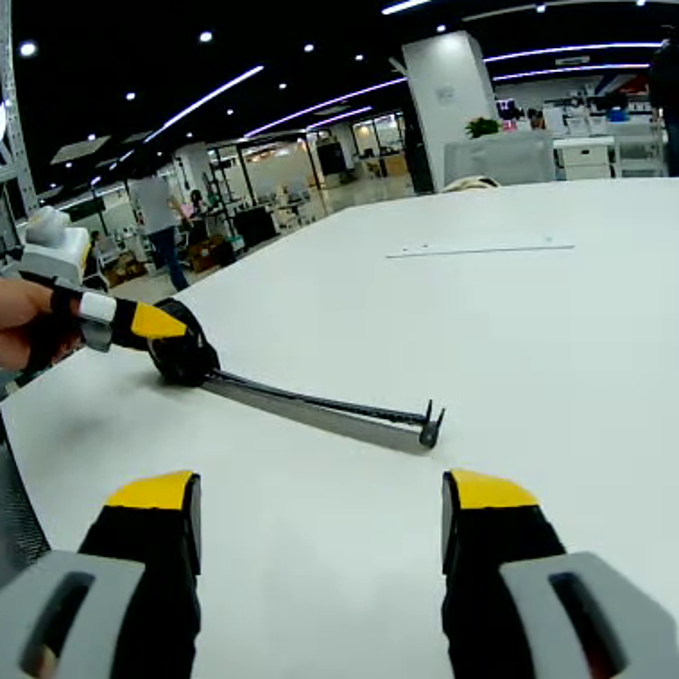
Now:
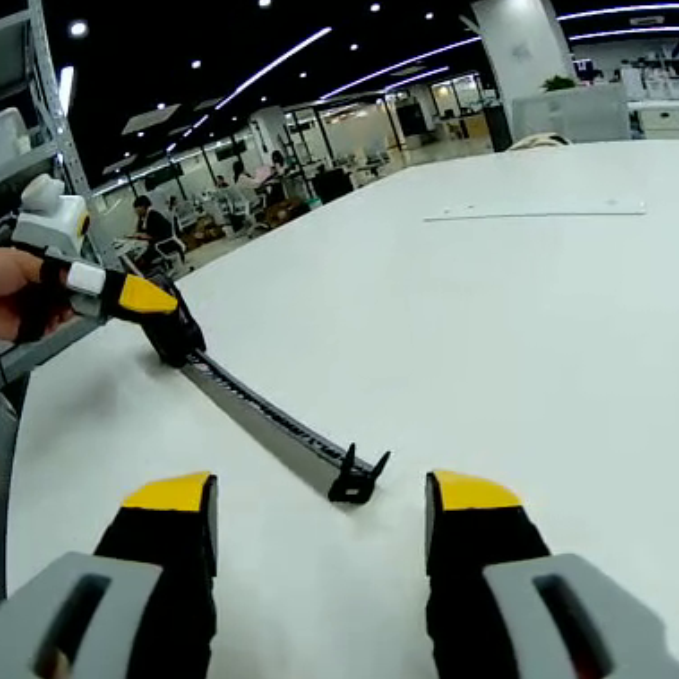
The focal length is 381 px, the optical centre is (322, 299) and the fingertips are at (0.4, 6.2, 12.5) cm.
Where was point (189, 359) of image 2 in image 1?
[207, 378]
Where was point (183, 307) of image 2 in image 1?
[199, 332]
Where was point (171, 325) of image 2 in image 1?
[179, 349]
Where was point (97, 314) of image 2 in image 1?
[107, 341]
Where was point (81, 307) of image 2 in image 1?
[91, 335]
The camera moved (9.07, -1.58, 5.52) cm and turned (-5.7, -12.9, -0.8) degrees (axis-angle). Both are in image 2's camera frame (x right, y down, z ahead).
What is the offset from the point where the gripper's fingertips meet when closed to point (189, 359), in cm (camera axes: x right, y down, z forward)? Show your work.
Same point in image 1: (207, 378)
Lens distortion: small
Without the rotation = (207, 378) rotated by (5.7, 12.9, 0.8) degrees = (296, 336)
Parallax in x = 296 - 189 = 107 px
Pixels from centre = 296 - 322 = -26 px
Depth = (focal length * move right - pixels from centre * move ahead) / parallax = (381 * 9.07 - (-26) * 5.52) / 107 = (3455.67 - (-143.52)) / 107 = 3599.19 / 107 = 33.6 cm
Right of the camera ~ -12.4 cm
Down from the camera ~ 5.6 cm
From the fingertips = (right, down, depth) - fingertips = (-12.4, 5.6, 33.6) - (0.4, 6.2, 12.5) = (-12.8, -0.6, 21.1) cm
Is that point where the fingertips would close? no
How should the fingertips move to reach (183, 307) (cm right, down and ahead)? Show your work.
Same point in image 1: (199, 332)
Lens distortion: small
Without the rotation = (199, 332) rotated by (5.7, 12.9, 0.8) degrees = (289, 292)
Parallax in x = 289 - 183 = 106 px
Pixels from centre = 289 - 322 = -33 px
Depth = (focal length * move right - pixels from centre * move ahead) / parallax = (381 * 9.07 - (-33) * 5.52) / 106 = (3455.67 - (-182.16)) / 106 = 3637.83 / 106 = 34.3 cm
Right of the camera ~ -13.1 cm
Down from the camera ~ 0.7 cm
From the fingertips = (right, down, depth) - fingertips = (-13.1, 0.7, 34.3) - (0.4, 6.2, 12.5) = (-13.5, -5.5, 21.8) cm
Is that point where the fingertips would close? no
